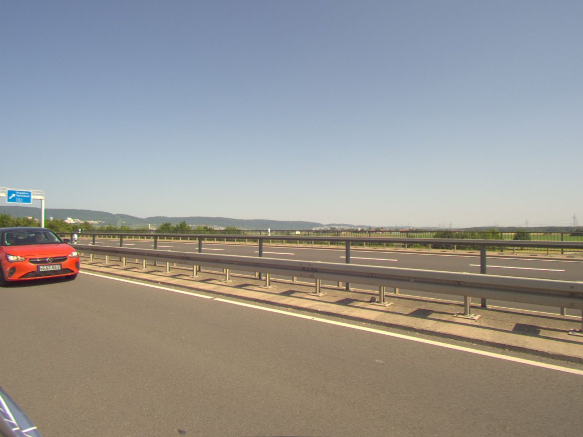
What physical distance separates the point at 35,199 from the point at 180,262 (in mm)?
66761

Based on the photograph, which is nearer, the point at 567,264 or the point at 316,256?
the point at 567,264

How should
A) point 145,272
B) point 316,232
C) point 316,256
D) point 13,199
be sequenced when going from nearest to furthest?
point 145,272 → point 316,256 → point 316,232 → point 13,199

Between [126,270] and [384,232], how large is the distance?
15.8 m

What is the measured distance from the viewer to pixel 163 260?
9764 mm

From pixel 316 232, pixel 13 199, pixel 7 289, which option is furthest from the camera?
pixel 13 199

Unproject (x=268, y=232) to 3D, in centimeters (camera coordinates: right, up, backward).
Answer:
(-174, -99, -2747)

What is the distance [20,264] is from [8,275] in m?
1.15

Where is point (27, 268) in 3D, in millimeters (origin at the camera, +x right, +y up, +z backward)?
(-7605, -1408, -10423)

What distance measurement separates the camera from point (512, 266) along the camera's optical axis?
13739 millimetres

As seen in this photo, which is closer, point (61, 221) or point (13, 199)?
point (13, 199)

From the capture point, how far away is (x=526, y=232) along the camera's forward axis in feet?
58.4

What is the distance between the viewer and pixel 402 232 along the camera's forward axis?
21.8 m

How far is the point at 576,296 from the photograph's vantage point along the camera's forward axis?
167 inches

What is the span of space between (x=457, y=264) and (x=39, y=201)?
6949cm

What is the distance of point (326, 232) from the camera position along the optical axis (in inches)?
1001

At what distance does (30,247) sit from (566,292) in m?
12.7

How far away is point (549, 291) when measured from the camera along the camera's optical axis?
4370 millimetres

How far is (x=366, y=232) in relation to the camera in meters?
23.3

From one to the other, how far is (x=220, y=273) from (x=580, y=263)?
13.9 m

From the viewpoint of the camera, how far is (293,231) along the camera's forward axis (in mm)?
27247

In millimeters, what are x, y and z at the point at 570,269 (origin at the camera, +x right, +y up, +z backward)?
(9641, -1721, -12674)

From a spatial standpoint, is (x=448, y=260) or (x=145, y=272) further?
(x=448, y=260)
